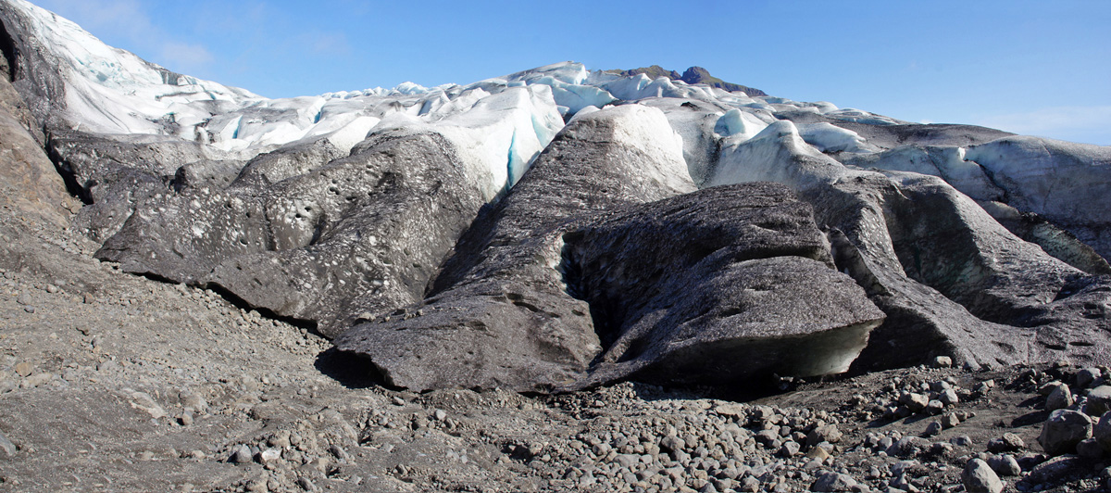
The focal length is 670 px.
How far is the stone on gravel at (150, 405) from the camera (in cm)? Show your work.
Endpoints: (131, 395), (166, 414)
True size ≈ 25.0 cm
Apparent size = sqrt((166 - 131)^2 + (414 - 395)^2) = 40 px
Depth = focal length * true size / apparent size = 670 * 25.0 / 40 = 418.8 cm
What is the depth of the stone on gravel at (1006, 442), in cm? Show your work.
Endpoints: (987, 445), (1024, 442)
True size ≈ 18.6 cm
Apparent size = sqrt((1024 - 987)^2 + (445 - 442)^2) = 37 px
Depth = focal length * true size / apparent size = 670 * 18.6 / 37 = 336.8 cm
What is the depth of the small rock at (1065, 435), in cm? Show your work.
Endpoints: (1040, 433), (1092, 433)
True size ≈ 24.1 cm
Apparent size = 1092 - 1040 = 52 px
Depth = focal length * true size / apparent size = 670 * 24.1 / 52 = 310.5 cm
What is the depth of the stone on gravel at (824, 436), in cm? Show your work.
Endpoints: (806, 438), (842, 434)
True size ≈ 22.3 cm
Apparent size = sqrt((842 - 806)^2 + (438 - 434)^2) = 36 px
Depth = focal length * true size / apparent size = 670 * 22.3 / 36 = 415.0 cm
